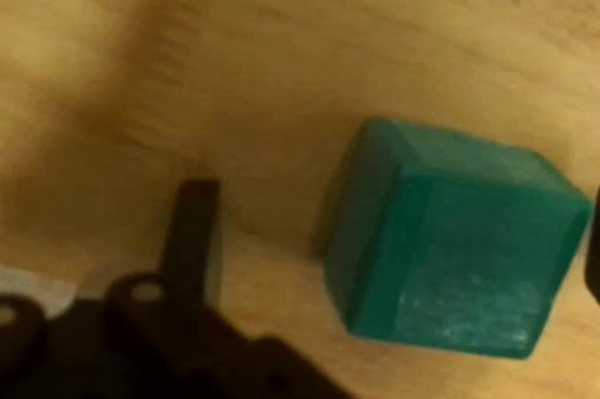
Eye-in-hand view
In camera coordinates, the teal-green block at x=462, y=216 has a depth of 14 cm.
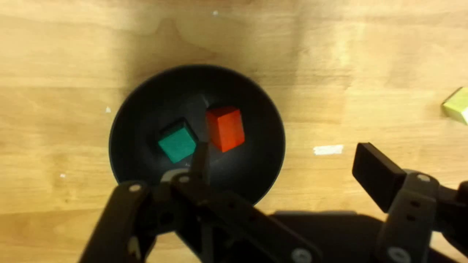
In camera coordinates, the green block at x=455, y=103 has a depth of 35 cm.
